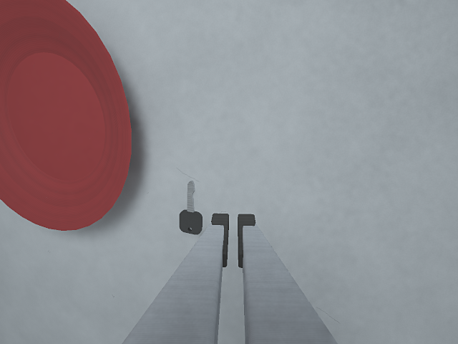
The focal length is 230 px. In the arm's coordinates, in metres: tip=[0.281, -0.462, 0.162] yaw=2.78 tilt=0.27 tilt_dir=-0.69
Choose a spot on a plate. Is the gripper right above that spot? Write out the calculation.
Plate: pixel (59, 117)
Where the gripper would land: (254, 184)
Offset right in the image ≈ -0.188 m
Offset up in the image ≈ 0.050 m
Image right, in the arm's axes = (cos(yaw), sin(yaw)) = (cos(2.78), sin(2.78)) = (-0.935, 0.354)
Image up, in the arm's axes = (-sin(yaw), cos(yaw)) = (-0.354, -0.935)
Move = offset right × image right + offset up × image up = -0.188 × (-0.935, 0.354) + 0.050 × (-0.354, -0.935) = (0.158, -0.113) m
Goal = tip + move = (0.281, -0.462) + (0.158, -0.113) = (0.439, -0.575) m
Length of the move = √(0.158² + (-0.113)²) = 0.194 m
Lined up (within 0.02 m)? 0.194 ≥ 0.02, so no
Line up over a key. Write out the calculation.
Key: pixel (190, 215)
Where the gripper would land: (254, 184)
Offset right in the image ≈ -0.055 m
Offset up in the image ≈ -0.033 m
Image right, in the arm's axes = (cos(yaw), sin(yaw)) = (cos(2.78), sin(2.78)) = (-0.935, 0.354)
Image up, in the arm's axes = (-sin(yaw), cos(yaw)) = (-0.354, -0.935)
Move = offset right × image right + offset up × image up = -0.055 × (-0.935, 0.354) + (-0.033) × (-0.354, -0.935) = (0.063, 0.011) m
Goal = tip + move = (0.281, -0.462) + (0.063, 0.011) = (0.344, -0.451) m
Length of the move = √(0.063² + 0.011²) = 0.064 m
Already lined up (within 0.02 m)? 0.064 ≥ 0.02, so no
